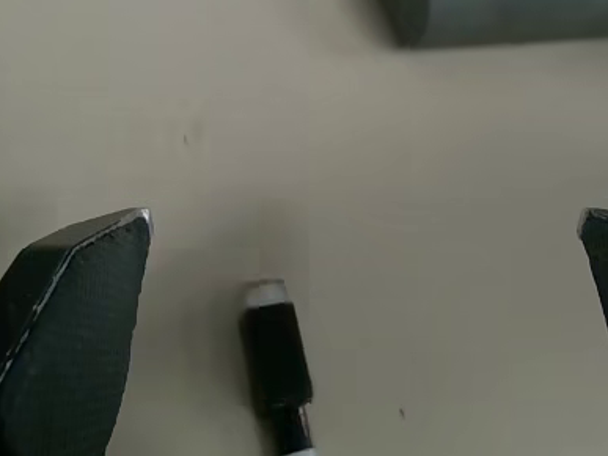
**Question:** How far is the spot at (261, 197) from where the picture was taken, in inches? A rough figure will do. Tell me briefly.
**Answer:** From the lens, the spot at (261, 197) is about 7 in away.

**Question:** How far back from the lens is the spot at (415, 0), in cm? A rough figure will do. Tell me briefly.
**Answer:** The spot at (415, 0) is at a depth of 20 cm.

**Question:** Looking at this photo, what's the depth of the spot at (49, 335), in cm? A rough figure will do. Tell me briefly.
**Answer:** The spot at (49, 335) lies at roughly 7 cm from the camera.

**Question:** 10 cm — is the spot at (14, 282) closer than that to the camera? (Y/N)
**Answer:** Y

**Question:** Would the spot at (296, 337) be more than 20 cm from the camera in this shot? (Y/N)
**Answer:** N

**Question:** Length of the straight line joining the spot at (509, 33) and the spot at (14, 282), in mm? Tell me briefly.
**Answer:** The distance separating the spot at (509, 33) and the spot at (14, 282) is roughly 197 mm.

